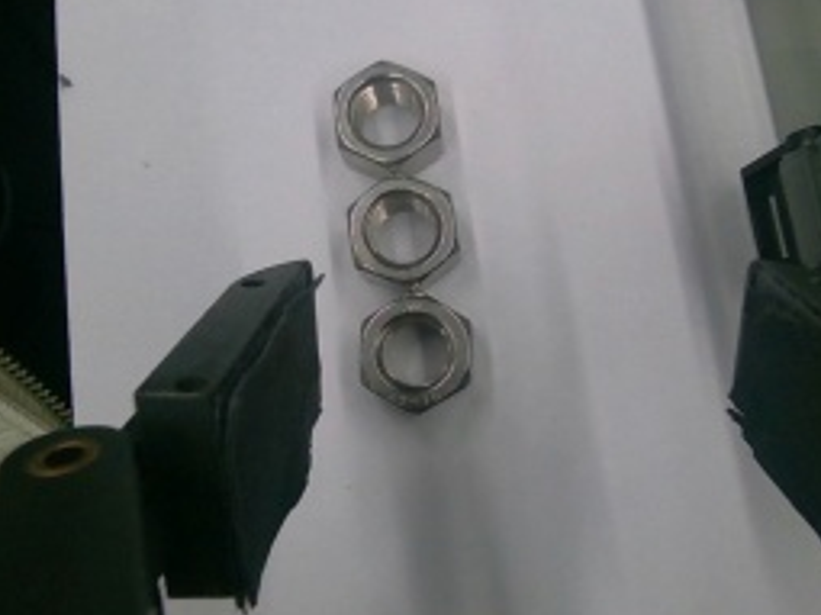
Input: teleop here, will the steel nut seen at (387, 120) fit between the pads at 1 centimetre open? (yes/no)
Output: no
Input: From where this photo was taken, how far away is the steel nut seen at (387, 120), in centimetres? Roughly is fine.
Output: 15 centimetres
